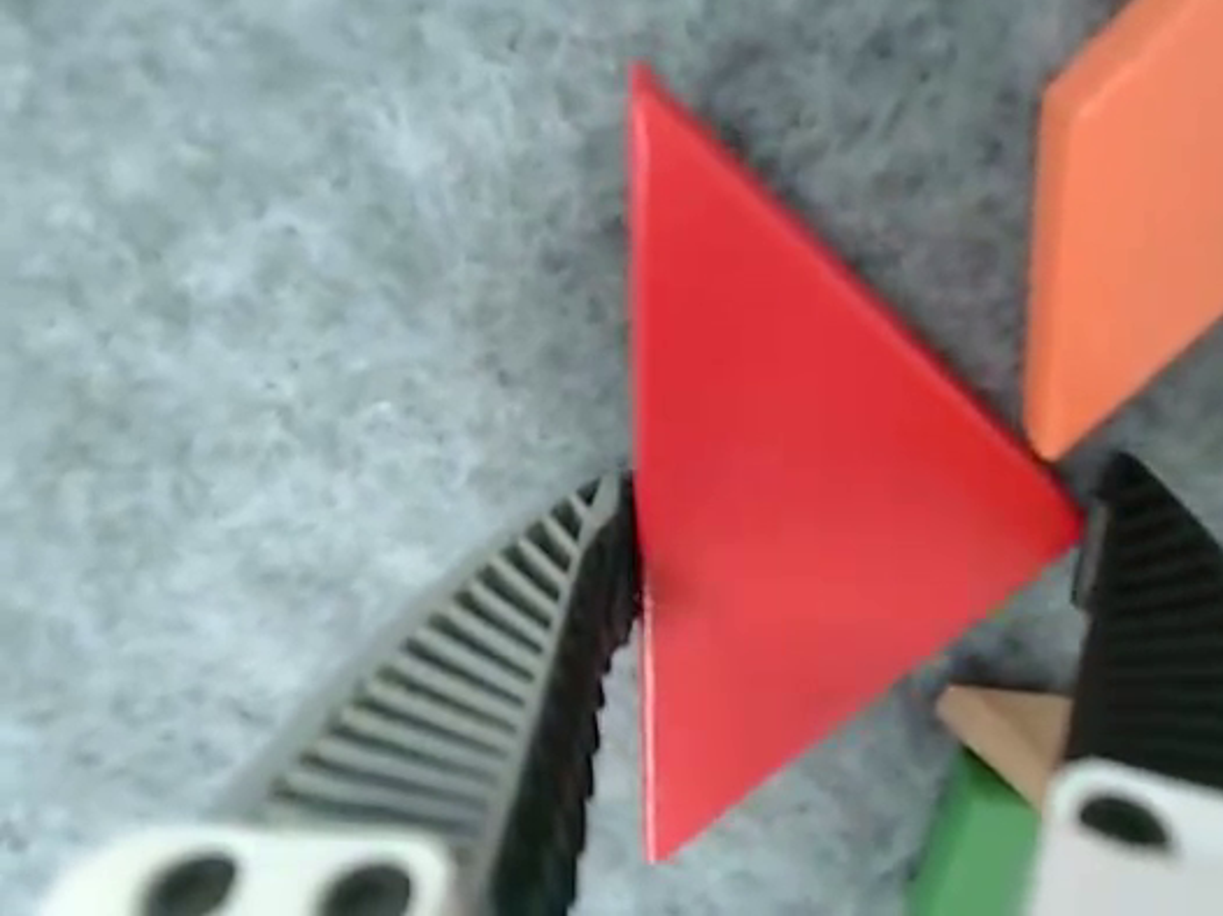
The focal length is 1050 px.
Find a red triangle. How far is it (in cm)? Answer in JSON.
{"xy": [840, 510], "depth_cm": 11.8}
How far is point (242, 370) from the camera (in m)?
0.114
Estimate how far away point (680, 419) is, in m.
0.109
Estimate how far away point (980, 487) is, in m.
0.119
